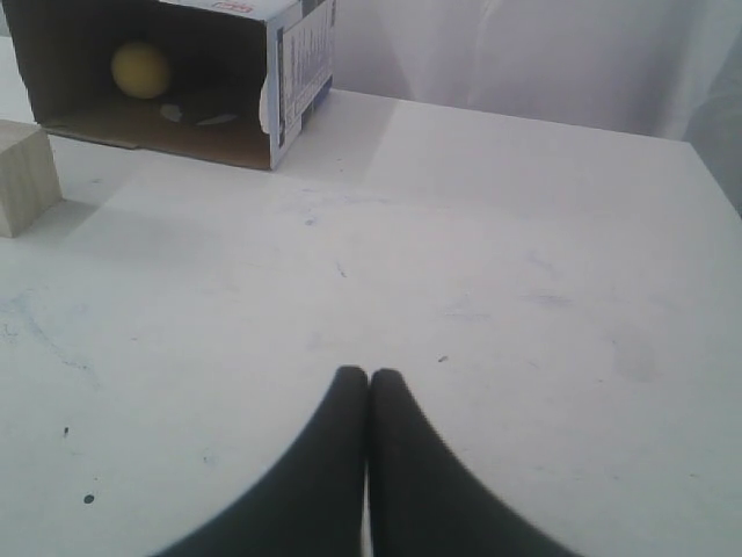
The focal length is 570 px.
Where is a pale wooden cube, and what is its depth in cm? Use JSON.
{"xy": [24, 174], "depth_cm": 42.1}
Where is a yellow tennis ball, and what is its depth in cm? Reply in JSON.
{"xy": [142, 69], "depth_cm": 61.3}
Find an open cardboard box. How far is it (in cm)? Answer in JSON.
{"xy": [296, 59], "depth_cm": 53.3}
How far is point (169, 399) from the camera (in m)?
0.32
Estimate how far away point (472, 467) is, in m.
0.07
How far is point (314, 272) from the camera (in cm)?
42.0
